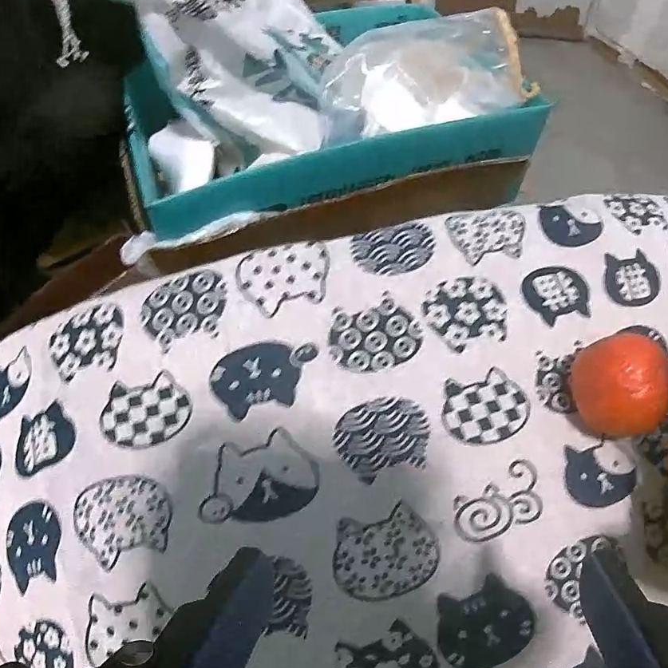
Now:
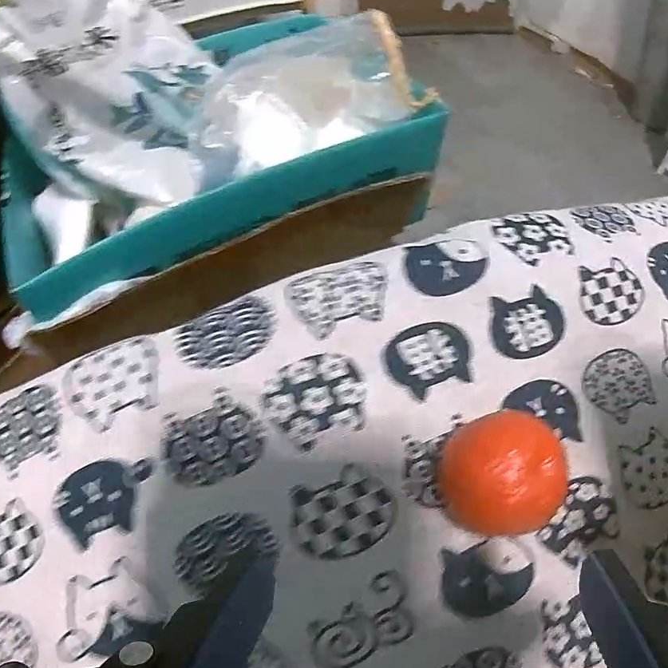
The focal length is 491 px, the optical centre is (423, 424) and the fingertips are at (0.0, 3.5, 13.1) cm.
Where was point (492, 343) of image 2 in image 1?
[604, 290]
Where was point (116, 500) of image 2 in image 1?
[277, 377]
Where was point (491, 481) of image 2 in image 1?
[621, 380]
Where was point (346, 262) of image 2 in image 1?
[494, 209]
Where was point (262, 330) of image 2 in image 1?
[423, 250]
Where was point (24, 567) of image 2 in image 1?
[168, 434]
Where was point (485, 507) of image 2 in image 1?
[611, 406]
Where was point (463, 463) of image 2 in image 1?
[593, 369]
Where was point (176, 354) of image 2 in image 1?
[349, 259]
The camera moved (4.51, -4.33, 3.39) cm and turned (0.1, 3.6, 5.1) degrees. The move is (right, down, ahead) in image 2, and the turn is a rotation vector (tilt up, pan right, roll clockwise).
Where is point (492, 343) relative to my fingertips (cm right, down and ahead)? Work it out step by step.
Match in image 1: (604, 290)
Lens distortion: too large to triangulate
Estimated depth ≈ 21.8 cm
Right of the camera = (x − centre x) × depth ÷ focal length = (492 − 423) × 21.8 ÷ 491 = 3.1 cm
Down from the camera = (y − centre y) × depth ÷ focal length = (343 − 424) × 21.8 ÷ 491 = -3.6 cm
Offset = (right, down, depth) − fingertips = (3.1, -3.6, 21.8) − (0.0, 3.5, 13.1) = (3.1, -7.1, 8.7) cm
Would closing now pinch that exact spot? no
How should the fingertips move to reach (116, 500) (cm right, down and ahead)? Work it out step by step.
Match in image 1: (277, 377)
Lens distortion: too large to triangulate
Estimated depth ≈ 16.5 cm
Right of the camera ≈ -12.2 cm
Down from the camera ≈ 3.0 cm
Offset = (right, down, depth) − fingertips = (-12.2, 3.0, 16.5) − (0.0, 3.5, 13.1) = (-12.2, -0.5, 3.4) cm
Would closing now pinch that exact spot? no
